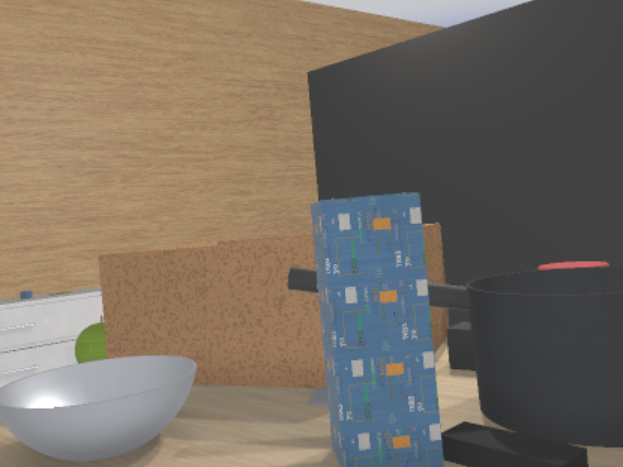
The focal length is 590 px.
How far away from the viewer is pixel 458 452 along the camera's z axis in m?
0.44

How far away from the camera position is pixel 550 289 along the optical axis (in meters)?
0.63

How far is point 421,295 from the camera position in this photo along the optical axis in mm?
435

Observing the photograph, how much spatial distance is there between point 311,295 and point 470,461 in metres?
0.28

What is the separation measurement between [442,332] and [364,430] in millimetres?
449

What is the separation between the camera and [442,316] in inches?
34.00

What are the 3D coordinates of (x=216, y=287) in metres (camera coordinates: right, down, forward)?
(-0.115, 0.066, 0.716)

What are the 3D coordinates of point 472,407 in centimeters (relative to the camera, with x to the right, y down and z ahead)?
(15.1, 16.4, 56.3)

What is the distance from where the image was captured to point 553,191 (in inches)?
39.35

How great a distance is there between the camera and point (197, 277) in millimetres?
726

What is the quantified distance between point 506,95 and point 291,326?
2.030 feet

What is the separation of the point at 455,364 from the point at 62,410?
1.435 ft

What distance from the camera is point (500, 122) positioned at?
3.442ft

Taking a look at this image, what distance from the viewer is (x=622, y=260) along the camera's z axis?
0.94 meters

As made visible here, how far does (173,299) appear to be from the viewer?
741 mm

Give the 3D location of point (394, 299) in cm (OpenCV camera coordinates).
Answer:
(6.0, 4.8, 43.2)
